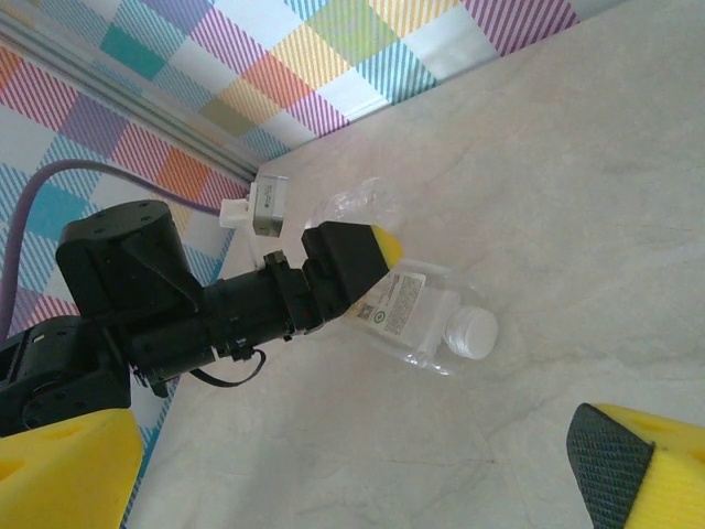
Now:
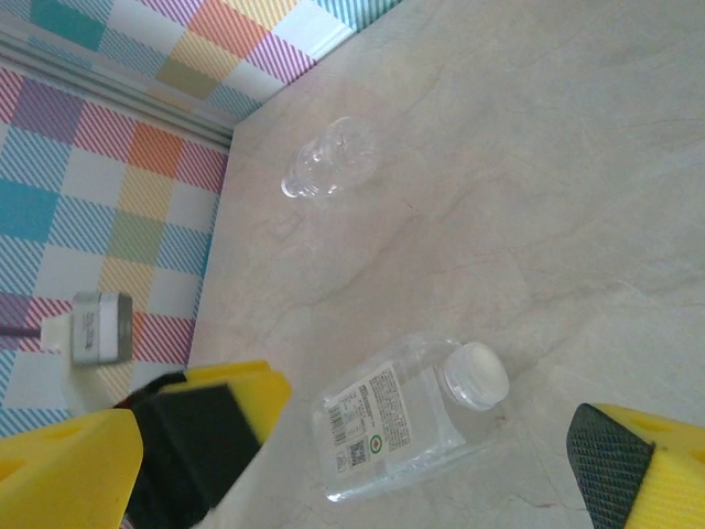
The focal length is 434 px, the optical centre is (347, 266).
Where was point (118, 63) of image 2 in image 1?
[168, 93]
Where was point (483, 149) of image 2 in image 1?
[496, 224]
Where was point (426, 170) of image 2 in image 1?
[443, 234]
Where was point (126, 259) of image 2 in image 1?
hidden
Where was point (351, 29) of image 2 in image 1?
[387, 101]
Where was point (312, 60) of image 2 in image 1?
[346, 120]
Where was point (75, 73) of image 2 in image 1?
[126, 96]
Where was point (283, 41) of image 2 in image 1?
[324, 100]
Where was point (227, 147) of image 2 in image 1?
[249, 182]
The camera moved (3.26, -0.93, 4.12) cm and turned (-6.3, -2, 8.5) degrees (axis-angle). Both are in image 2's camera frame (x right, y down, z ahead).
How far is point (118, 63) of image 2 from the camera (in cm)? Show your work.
Match in image 1: (168, 93)
Lens distortion: small
With the camera's turn undone = (168, 93) rotated by (6.3, 2, -8.5) degrees = (150, 67)
Disparity in x = 150 − 118 = 32 px
Pixels from centre = 150 − 347 = -197 px
Depth = (focal length × move right − pixels from centre × move ahead) ÷ disparity = (434 × 3.26 − (-197) × 4.12) ÷ 32 = (1414.84 − (-811.64)) ÷ 32 = 2226.48 ÷ 32 = 69.6 cm
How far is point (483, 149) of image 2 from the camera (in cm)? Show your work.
Match in image 1: (496, 224)
Lens distortion: small
With the camera's turn undone = (496, 224) rotated by (6.3, 2, -8.5) degrees = (505, 151)
Disparity in x = 505 − 483 = 22 px
Pixels from centre = 505 − 347 = 158 px
Depth = (focal length × move right − pixels from centre × move ahead) ÷ disparity = (434 × 3.26 − 158 × 4.12) ÷ 22 = (1414.84 − 650.96) ÷ 22 = 763.88 ÷ 22 = 34.7 cm
